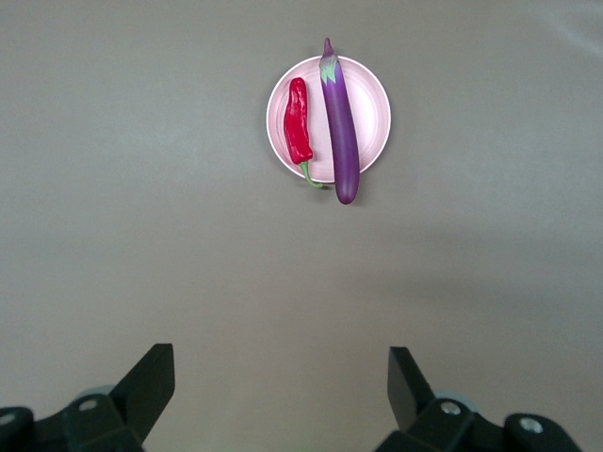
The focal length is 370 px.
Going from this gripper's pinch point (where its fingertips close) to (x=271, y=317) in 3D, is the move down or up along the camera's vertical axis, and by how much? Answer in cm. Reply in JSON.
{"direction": "down", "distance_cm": 9.4}

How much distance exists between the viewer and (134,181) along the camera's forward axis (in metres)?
0.630

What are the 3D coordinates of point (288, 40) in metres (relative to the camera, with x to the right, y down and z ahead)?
(-0.026, -0.310, 0.594)

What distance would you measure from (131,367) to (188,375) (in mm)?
108

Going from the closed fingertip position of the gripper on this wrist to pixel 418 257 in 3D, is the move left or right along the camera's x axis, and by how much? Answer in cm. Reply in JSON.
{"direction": "right", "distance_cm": 20.7}

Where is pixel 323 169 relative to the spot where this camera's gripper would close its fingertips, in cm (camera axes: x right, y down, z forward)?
(4.2, -16.4, 44.6)

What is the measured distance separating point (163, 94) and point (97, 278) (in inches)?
13.60

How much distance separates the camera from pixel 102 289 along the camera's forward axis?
0.655 meters

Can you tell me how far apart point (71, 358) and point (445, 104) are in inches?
31.69

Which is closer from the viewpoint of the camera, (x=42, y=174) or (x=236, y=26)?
(x=236, y=26)

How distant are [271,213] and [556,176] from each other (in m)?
0.480

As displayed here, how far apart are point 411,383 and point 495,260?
1.909 feet

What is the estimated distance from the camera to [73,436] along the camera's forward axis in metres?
0.090

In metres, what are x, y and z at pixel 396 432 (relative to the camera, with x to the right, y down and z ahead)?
(0.022, 0.049, 0.087)

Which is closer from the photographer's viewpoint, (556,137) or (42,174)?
(556,137)

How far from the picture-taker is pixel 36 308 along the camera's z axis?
2.181ft

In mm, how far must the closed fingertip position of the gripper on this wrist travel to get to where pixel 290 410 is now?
570

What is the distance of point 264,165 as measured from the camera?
619mm

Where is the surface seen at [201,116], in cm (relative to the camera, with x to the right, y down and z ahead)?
(-17.4, -19.2, 61.3)

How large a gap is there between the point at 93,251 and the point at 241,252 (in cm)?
26.7

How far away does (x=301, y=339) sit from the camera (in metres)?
0.652

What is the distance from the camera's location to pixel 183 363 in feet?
2.185

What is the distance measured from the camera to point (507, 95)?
0.592 meters

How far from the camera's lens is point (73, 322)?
665mm

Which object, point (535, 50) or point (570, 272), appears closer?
point (535, 50)
